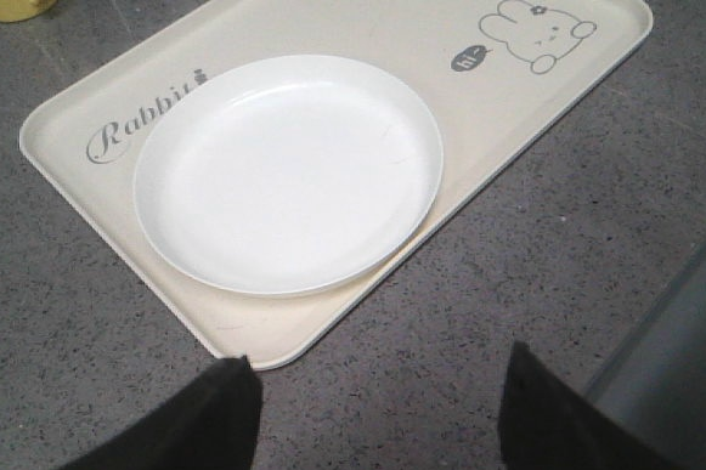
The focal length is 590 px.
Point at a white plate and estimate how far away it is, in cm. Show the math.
Pixel: (291, 173)
Opposite edges: (141, 224), (437, 126)
Span in the image = sqrt((437 - 141)**2 + (224 - 126)**2) = 312 px
Physical span ~ 18.3 cm
Depth = focal length * physical span / span in the image = 590 * 18.3 / 312 = 34.6 cm
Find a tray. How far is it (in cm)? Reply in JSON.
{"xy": [496, 69], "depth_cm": 41.1}
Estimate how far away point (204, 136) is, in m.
0.390
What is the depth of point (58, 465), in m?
0.290
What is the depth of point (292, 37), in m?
0.447
